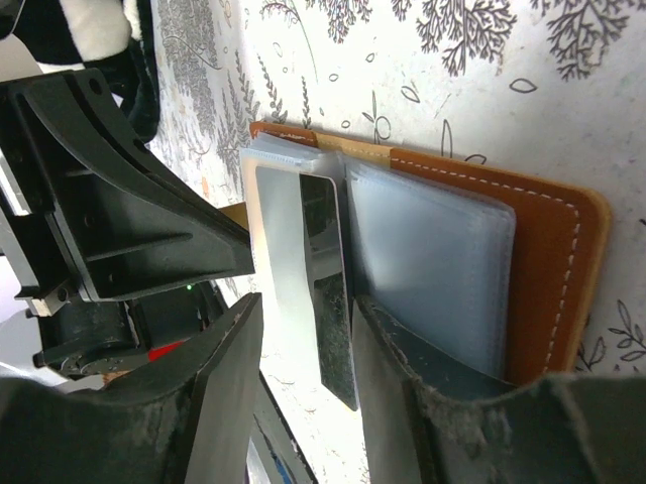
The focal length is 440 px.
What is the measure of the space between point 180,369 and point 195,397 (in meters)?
0.016

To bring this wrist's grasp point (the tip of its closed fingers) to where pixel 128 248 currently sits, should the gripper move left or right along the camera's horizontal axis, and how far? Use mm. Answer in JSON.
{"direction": "left", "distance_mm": 83}

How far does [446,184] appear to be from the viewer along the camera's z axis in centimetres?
10.4

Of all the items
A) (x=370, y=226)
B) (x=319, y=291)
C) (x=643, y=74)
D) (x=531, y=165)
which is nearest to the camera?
(x=643, y=74)

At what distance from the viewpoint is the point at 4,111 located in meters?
0.163

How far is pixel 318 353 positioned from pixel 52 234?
0.128m

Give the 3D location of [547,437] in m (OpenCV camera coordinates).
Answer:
(0.018, 0.015, 0.034)

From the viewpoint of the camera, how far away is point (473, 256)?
3.61 inches

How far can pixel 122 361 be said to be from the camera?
0.383 m

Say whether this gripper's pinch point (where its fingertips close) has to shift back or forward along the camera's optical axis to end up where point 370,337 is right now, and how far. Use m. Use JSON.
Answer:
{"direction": "back", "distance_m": 0.043}

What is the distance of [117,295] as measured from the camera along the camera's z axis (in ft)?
0.663

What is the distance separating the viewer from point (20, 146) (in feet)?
0.556

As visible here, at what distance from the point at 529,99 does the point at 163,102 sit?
412 millimetres

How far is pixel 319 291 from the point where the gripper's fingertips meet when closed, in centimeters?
1.0

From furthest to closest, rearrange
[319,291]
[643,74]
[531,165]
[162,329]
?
[162,329] → [319,291] → [531,165] → [643,74]

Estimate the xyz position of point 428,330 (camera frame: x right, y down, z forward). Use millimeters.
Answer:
(27, 23, 113)

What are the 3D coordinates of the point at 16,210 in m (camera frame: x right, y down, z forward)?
(-0.127, -0.013, 0.175)

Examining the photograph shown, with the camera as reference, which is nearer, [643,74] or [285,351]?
[643,74]

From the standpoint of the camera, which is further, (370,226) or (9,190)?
(9,190)

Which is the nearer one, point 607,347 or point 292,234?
point 607,347

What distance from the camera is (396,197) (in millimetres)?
111

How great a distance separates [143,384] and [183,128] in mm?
331

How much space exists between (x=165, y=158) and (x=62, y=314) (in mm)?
209

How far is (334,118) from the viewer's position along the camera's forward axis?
14.6cm

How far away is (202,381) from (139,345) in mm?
359

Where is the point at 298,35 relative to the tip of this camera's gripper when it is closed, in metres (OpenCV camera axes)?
(-0.003, -0.093, 0.004)

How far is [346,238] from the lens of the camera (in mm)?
138
